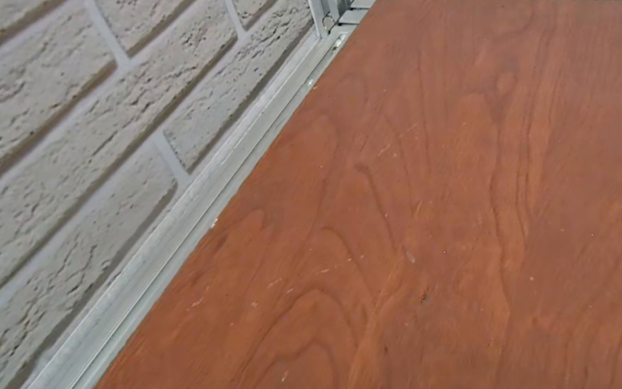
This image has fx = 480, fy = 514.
**Question:** From the camera's point of view, is the spot at pixel (x=490, y=43) or the spot at pixel (x=250, y=45) farther away?
**Answer:** spot at pixel (x=250, y=45)

**Question:** From the camera's point of view, is the spot at pixel (x=434, y=61) or the spot at pixel (x=138, y=386) farther away?
**Answer:** spot at pixel (x=434, y=61)

**Question:** What is the distance between the spot at pixel (x=138, y=386) and the spot at pixel (x=95, y=246), measured point to point in m? Leave out the unit.
**Answer:** 0.125

**Question:** Is it more than 0.1 metres from the camera to the spot at pixel (x=95, y=246)?
**Answer:** Yep.

**Question:** Say the depth of the spot at pixel (x=270, y=157). Report lengths in m. Leave out the unit.
**Answer:** 0.346

